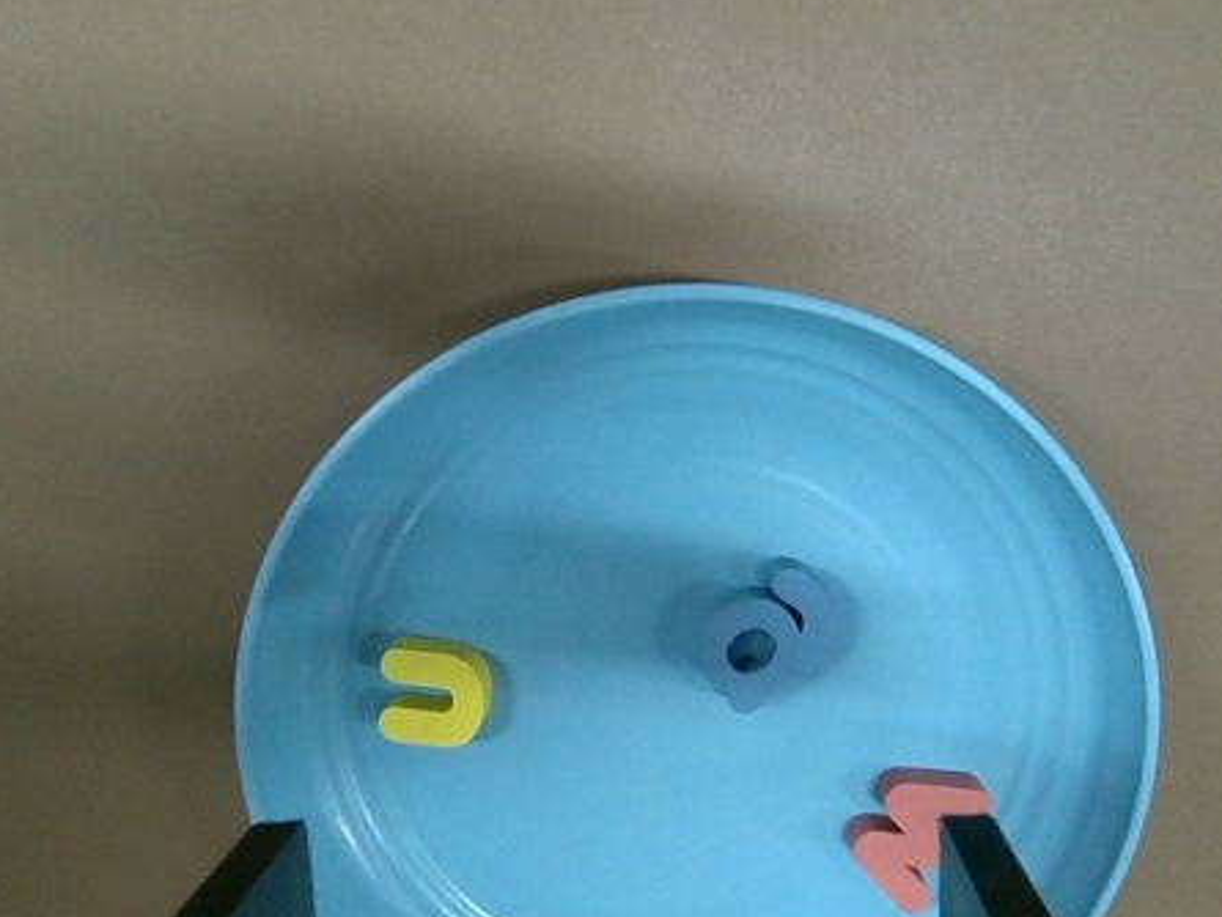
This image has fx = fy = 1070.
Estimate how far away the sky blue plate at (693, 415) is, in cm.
22.5
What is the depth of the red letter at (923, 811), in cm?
26.1
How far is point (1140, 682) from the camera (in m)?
0.224
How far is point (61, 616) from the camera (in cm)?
24.8
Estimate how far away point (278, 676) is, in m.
0.230
